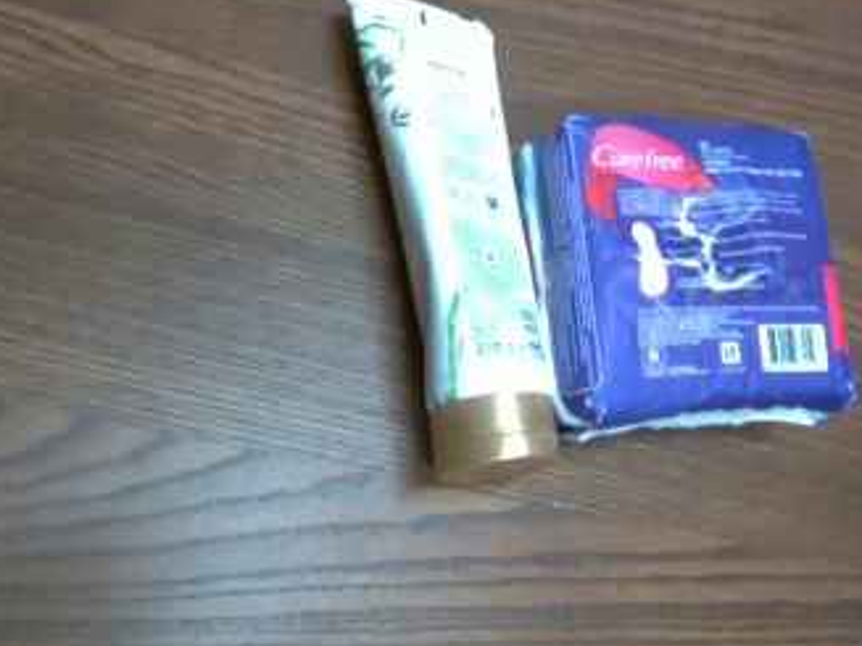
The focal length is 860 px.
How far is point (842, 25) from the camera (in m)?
0.463
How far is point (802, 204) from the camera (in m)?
0.356
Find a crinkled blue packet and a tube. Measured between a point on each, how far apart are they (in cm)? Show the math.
Crinkled blue packet: pixel (670, 204), depth ≈ 34.0 cm
Tube: pixel (425, 46), depth ≈ 35.8 cm
Difference across the image ≈ 11.9 cm
Depth difference = 35.8 - 34.0 = 1.8 cm
Distance = √(difference across the image² + depth difference²) = √(11.9² + 1.8²) = 12.0 cm
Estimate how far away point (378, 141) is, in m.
0.375
